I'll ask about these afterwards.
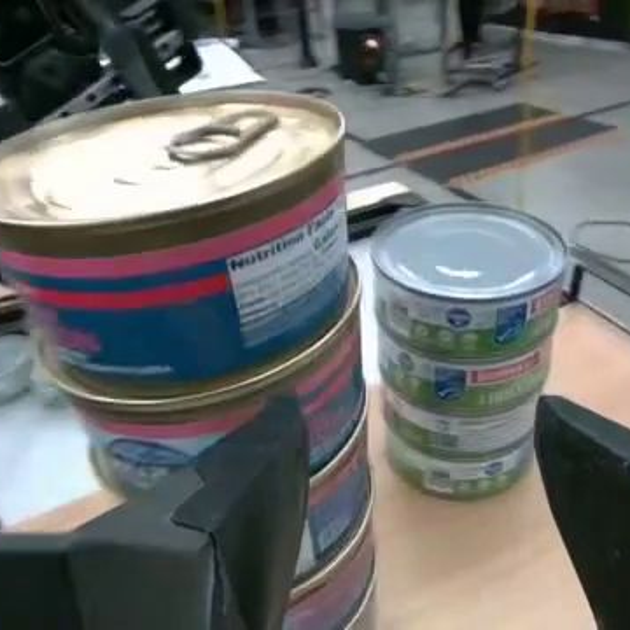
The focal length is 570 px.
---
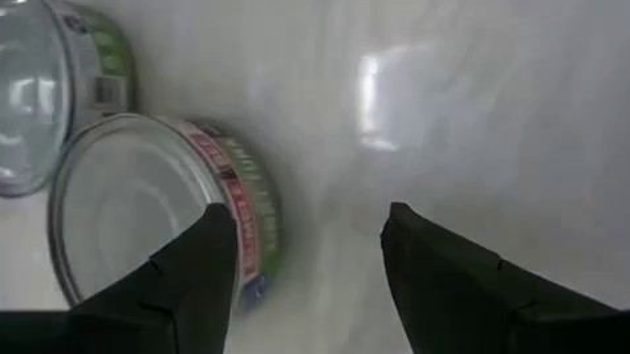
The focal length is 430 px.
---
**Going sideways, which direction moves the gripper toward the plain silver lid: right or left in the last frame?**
left

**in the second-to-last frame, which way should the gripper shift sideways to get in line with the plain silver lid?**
right

